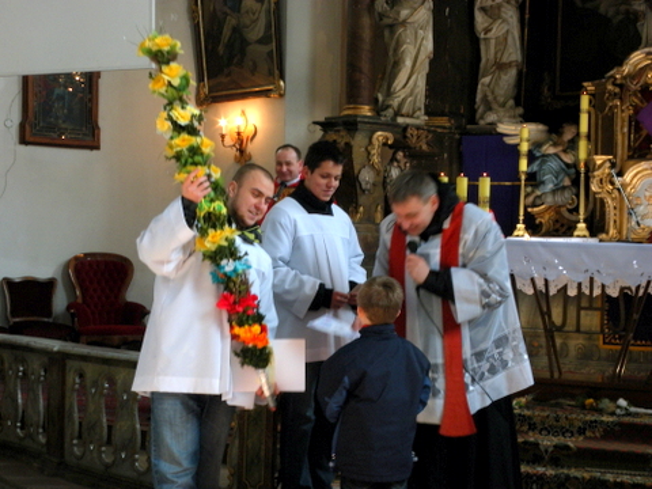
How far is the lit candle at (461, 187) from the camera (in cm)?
678.3
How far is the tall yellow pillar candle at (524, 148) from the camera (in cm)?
713.3
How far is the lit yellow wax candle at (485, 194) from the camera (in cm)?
623.0
